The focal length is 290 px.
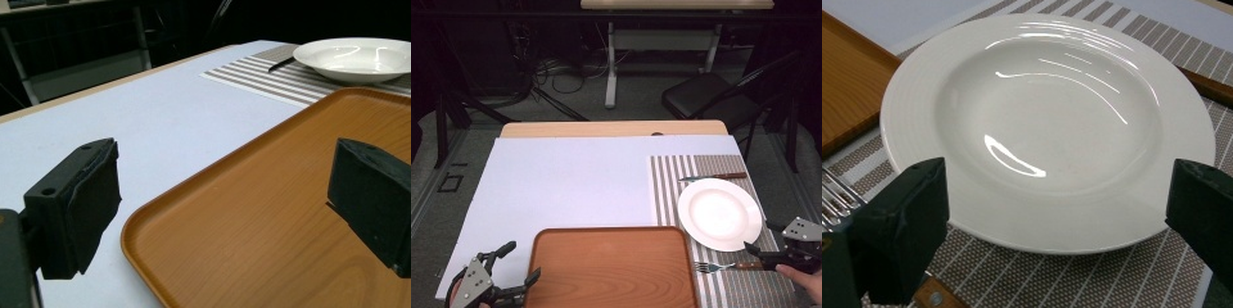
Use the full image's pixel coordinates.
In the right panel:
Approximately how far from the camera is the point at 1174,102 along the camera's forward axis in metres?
0.20

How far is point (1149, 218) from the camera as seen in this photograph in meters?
0.14

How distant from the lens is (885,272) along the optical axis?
0.221 ft

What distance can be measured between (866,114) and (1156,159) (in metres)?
0.20

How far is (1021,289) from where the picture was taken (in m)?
0.15

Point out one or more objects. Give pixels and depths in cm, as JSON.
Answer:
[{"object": "plate", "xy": [1050, 115], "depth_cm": 21.9}]

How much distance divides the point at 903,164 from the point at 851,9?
25.2 centimetres

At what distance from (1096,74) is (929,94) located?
0.434 feet

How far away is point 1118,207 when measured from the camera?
0.496 feet

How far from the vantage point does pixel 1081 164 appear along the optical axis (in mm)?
193

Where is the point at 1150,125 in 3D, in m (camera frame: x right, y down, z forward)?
(0.086, -0.019, 0.200)

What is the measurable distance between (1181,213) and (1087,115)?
148 millimetres

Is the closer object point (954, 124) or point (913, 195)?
point (913, 195)

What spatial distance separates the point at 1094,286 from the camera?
0.502ft

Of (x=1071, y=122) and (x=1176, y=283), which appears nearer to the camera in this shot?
(x=1176, y=283)

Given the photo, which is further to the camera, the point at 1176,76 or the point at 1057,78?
the point at 1057,78

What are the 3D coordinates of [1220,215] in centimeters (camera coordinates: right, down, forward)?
(4.6, 1.5, 6.7)

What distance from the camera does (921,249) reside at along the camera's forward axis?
0.08 m
